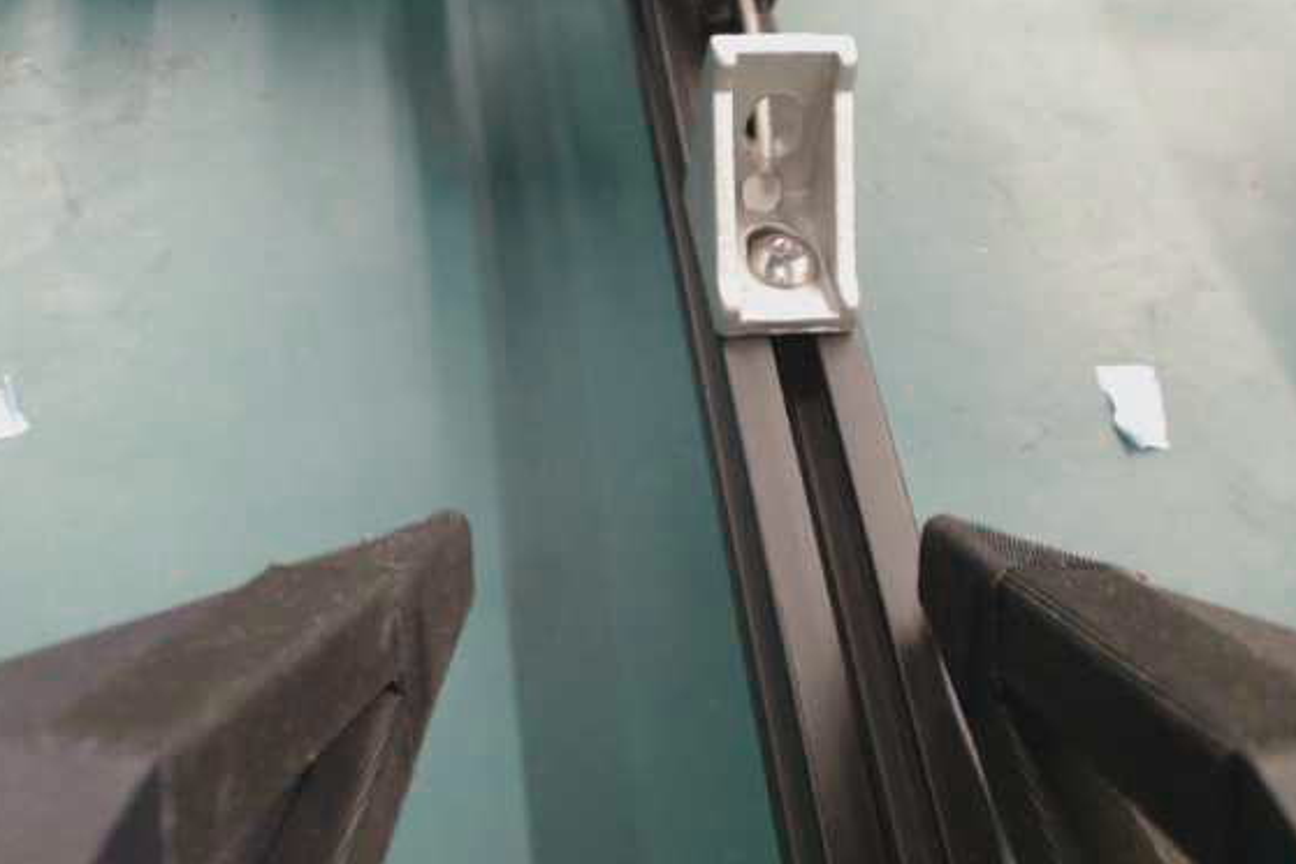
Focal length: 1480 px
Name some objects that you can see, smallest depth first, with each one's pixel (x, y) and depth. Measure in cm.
- silver metal corner bracket: [770, 181]; 20.3 cm
- white paper scrap: [1134, 394]; 24.9 cm

